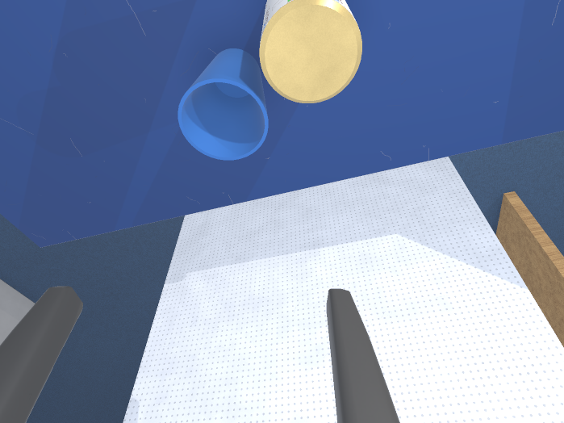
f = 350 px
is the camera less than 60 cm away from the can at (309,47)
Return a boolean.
True
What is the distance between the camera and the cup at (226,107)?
36.4 cm.
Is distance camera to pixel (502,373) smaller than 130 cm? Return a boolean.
True
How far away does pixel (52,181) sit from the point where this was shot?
46.6 cm.
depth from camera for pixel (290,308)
73.9 cm.
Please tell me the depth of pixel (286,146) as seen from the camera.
42.7 cm.
